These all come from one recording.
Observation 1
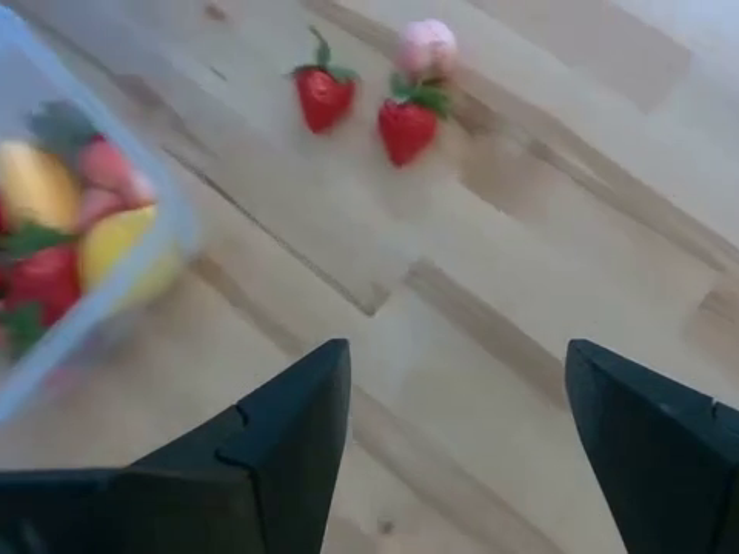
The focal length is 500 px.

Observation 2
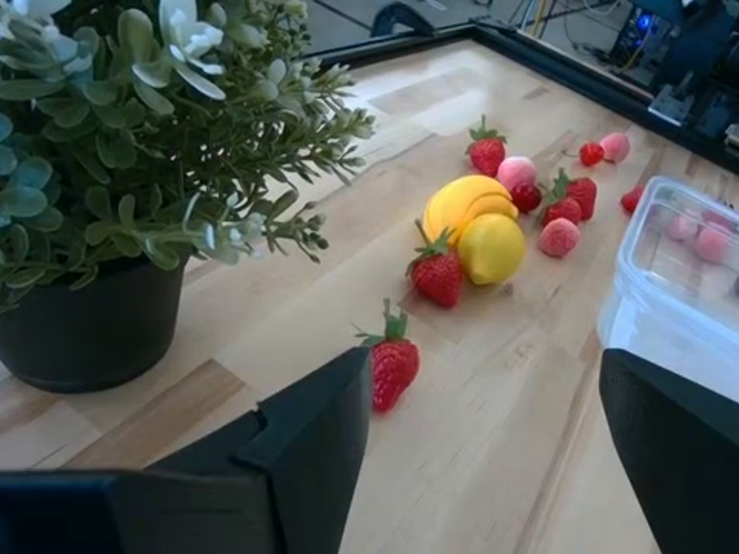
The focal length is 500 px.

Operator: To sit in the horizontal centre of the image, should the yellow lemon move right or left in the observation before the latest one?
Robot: Right.
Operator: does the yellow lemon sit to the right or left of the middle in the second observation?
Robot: Right.
